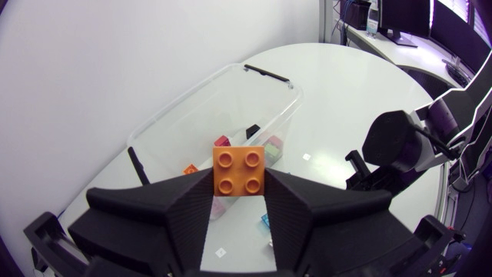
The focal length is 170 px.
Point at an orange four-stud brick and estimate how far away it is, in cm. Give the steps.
Position in the image: (239, 171)
Opposite edges: (238, 146), (238, 196)
Apparent size = 196 − 146 = 50 px
Physical size ≈ 3.2 cm
Distance = focal length × physical size ÷ apparent size = 170 × 3.2 ÷ 50 = 10.9 cm
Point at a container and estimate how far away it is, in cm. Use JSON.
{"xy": [231, 88], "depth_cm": 39.0}
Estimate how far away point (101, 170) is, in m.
0.47
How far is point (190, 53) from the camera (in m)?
0.56
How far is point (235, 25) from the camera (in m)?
0.64
